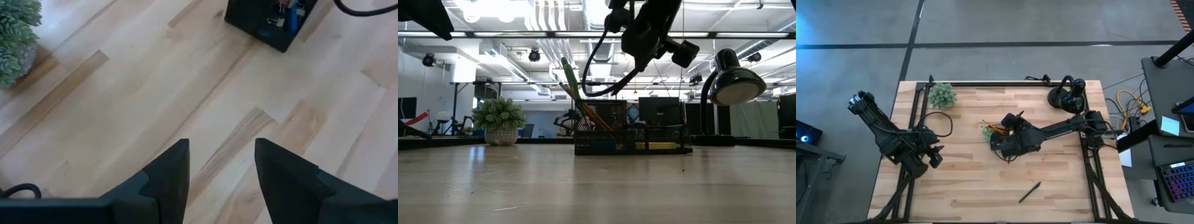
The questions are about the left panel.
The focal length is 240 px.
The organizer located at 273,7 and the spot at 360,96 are 180mm apart.
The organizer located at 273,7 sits 361mm from the camera.
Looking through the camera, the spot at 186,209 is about 282mm away.
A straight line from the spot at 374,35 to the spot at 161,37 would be 326mm long.
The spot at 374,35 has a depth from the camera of 361mm.
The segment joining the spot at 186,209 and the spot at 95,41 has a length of 266mm.
